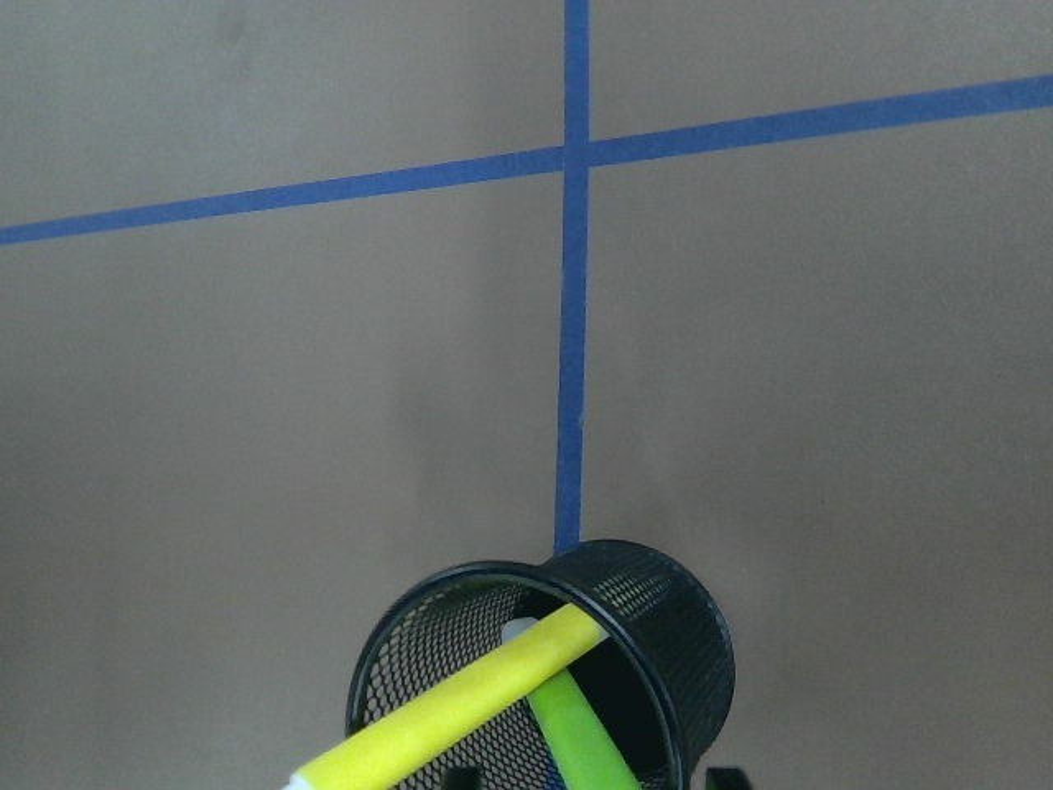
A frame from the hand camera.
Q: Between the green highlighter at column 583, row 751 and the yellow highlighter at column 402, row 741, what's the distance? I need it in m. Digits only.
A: 0.048
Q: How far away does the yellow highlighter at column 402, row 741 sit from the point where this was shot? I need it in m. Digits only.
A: 0.180
